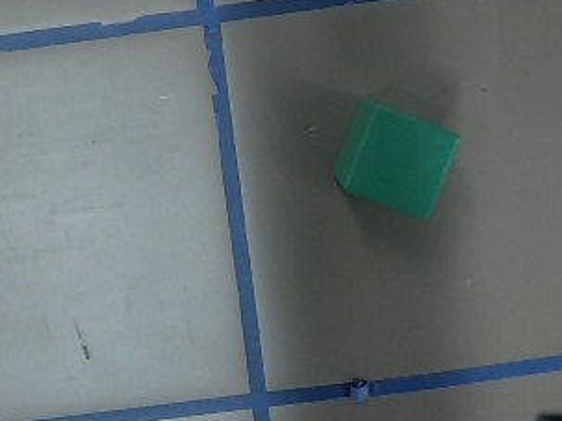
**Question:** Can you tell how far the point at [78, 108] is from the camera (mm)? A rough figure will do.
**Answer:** 496 mm

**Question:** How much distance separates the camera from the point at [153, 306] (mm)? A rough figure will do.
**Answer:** 527 mm

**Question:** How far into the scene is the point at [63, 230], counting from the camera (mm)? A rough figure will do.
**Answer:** 512 mm

